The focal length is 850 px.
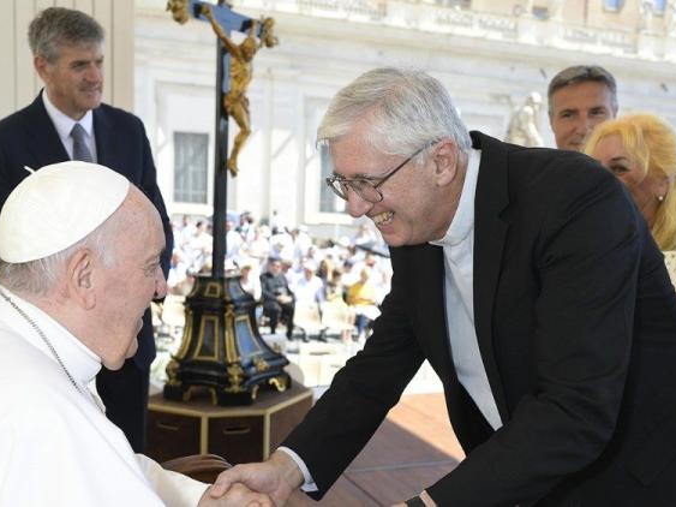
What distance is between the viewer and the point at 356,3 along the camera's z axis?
24818 millimetres

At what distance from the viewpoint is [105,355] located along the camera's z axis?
1469 mm

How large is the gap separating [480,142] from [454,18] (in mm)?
25735

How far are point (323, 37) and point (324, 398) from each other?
2311 cm

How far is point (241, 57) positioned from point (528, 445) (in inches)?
132

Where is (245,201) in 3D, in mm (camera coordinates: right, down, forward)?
(-2580, -1457, 23576)

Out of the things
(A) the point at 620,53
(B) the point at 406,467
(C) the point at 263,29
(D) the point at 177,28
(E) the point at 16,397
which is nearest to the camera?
(E) the point at 16,397

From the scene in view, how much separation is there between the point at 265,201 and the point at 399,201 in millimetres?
22402

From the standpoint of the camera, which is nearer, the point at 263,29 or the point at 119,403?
the point at 119,403

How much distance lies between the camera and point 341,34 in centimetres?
2433

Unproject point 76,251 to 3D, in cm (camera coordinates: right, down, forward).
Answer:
(-43, 0, 137)

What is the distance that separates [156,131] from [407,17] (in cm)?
860

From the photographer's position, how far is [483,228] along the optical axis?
1.67 meters

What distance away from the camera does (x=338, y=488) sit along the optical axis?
352cm

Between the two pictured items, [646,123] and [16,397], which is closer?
[16,397]

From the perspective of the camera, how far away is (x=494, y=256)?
65.2 inches

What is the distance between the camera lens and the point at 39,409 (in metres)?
1.22

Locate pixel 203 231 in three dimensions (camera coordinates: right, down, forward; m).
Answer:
(-2.92, -0.48, 18.34)

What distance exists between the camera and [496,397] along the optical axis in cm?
171

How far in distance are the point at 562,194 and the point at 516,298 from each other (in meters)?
0.22

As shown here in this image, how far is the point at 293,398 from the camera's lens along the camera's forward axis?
14.3 feet

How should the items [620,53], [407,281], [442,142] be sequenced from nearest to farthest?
1. [442,142]
2. [407,281]
3. [620,53]

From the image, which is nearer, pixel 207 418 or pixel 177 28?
pixel 207 418
